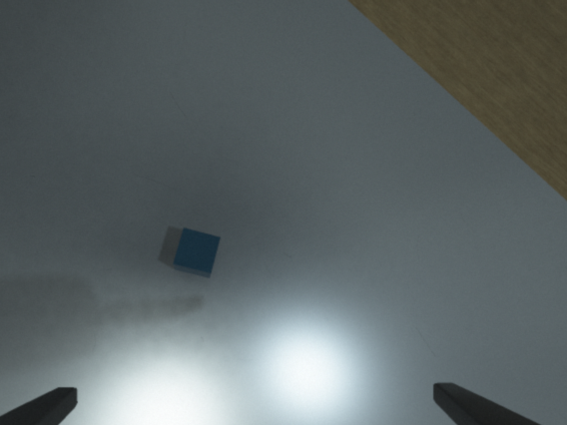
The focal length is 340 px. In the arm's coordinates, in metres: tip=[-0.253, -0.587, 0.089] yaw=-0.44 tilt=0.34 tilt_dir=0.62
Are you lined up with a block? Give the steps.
Block: pixel (196, 252)
Where the gripper would land: (219, 351)
Offset right in the picture ≈ -0.019 m
Offset up in the picture ≈ 0.068 m
Picture right, in the arm's axes = (cos(yaw), sin(yaw)) = (cos(-0.44), sin(-0.44)) = (0.905, -0.426)
Picture up, in the arm's axes = (-sin(yaw), cos(yaw)) = (0.426, 0.905)
Move = offset right × picture right + offset up × picture up = -0.019 × (0.905, -0.426) + 0.068 × (0.426, 0.905) = (0.012, 0.070) m
Goal = tip + move = (-0.253, -0.587) + (0.012, 0.070) = (-0.241, -0.517) m
Distance to move = √(0.012² + 0.070²) = 0.071 m
Lined up (within 0.02 m)? 0.071 ≥ 0.02, so no
